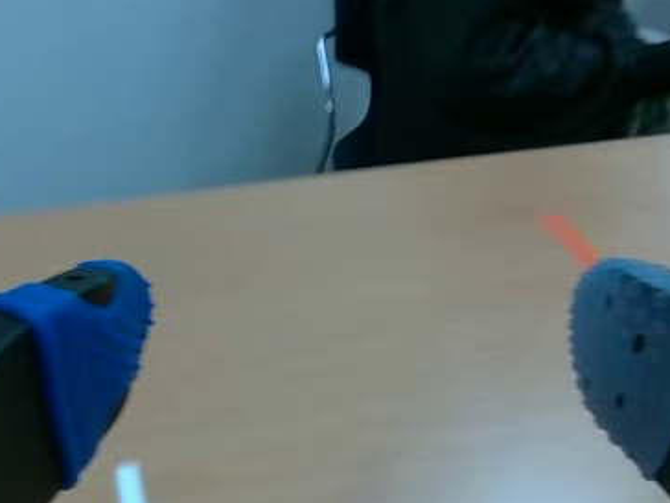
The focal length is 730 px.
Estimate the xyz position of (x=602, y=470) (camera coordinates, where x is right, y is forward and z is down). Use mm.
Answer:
(137, 373, 112)

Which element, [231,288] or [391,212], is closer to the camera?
[231,288]

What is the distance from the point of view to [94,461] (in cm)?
36.4

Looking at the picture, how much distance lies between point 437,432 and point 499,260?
0.548 ft

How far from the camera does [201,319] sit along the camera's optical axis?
0.46 m

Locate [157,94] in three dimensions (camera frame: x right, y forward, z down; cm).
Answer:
(-24.8, 100.1, -21.8)

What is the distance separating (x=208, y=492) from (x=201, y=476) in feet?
0.03

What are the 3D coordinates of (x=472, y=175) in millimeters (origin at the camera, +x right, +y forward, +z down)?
(113, 608, -63)

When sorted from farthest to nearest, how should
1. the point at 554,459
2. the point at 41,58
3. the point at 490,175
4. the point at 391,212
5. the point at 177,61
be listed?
the point at 177,61 → the point at 41,58 → the point at 490,175 → the point at 391,212 → the point at 554,459

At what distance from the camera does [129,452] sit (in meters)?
0.37

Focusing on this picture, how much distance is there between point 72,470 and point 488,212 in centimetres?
49.3

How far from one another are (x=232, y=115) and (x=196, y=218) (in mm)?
546

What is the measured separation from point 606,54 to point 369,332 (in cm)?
52.0

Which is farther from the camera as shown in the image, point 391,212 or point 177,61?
point 177,61

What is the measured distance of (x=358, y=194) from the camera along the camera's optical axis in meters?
0.58

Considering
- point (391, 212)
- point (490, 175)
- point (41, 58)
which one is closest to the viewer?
point (391, 212)

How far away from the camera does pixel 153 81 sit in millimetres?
989

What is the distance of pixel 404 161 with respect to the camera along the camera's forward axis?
89.6 centimetres

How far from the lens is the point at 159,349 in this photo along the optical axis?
17.02 inches

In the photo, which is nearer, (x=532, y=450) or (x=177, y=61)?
(x=532, y=450)

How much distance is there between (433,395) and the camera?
410mm

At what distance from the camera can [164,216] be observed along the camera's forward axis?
1.807ft

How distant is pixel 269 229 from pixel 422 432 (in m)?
0.21
